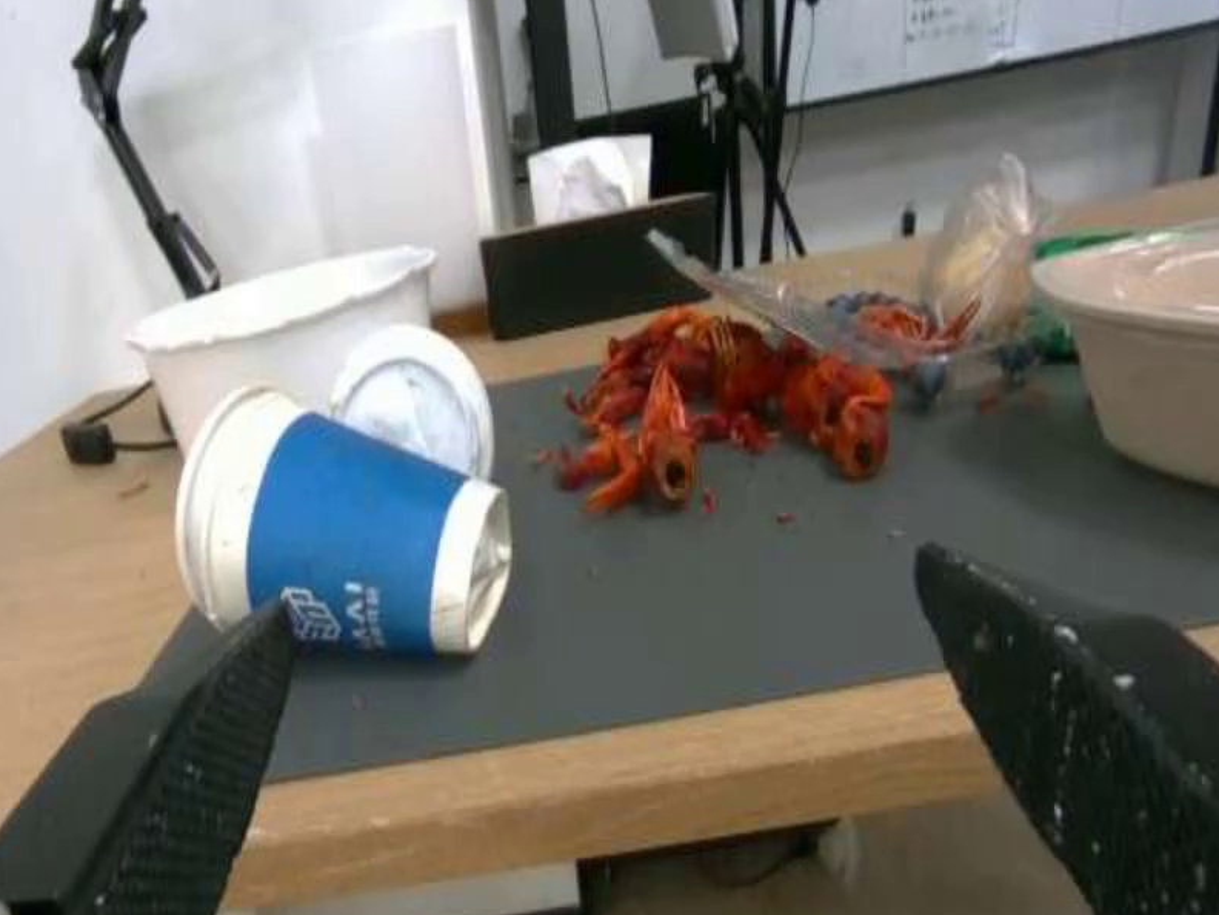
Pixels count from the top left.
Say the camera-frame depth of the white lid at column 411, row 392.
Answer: Close to 37.3 cm.
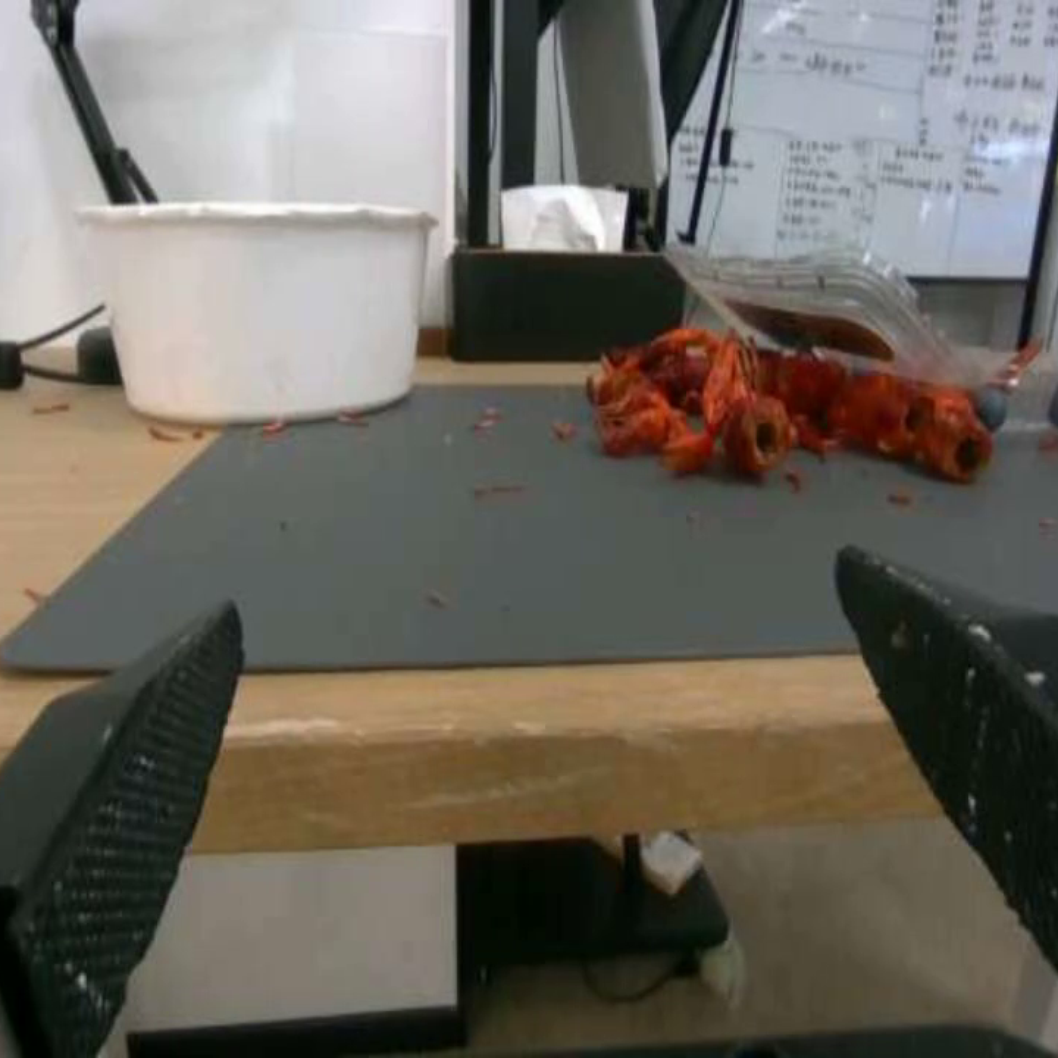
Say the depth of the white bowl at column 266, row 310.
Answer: Close to 38.7 cm.
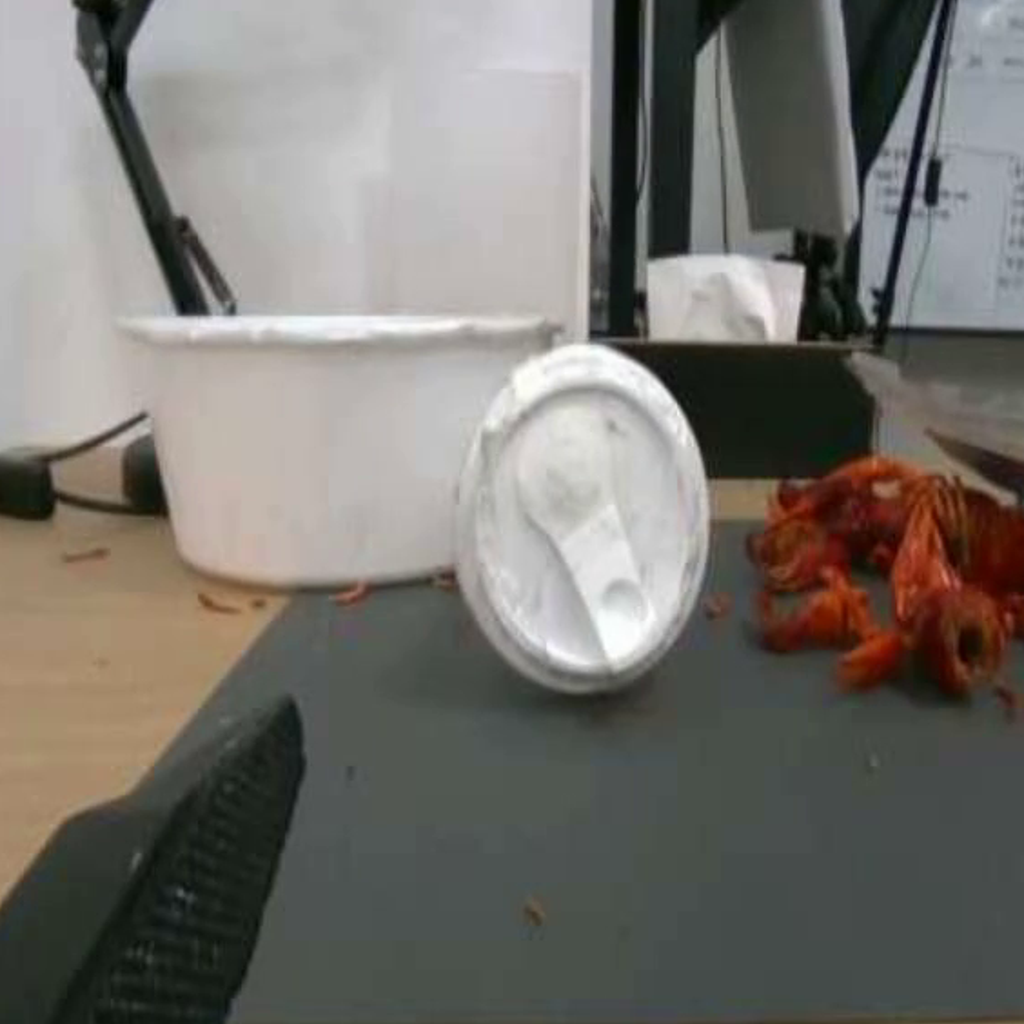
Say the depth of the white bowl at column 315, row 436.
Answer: Close to 37.9 cm.
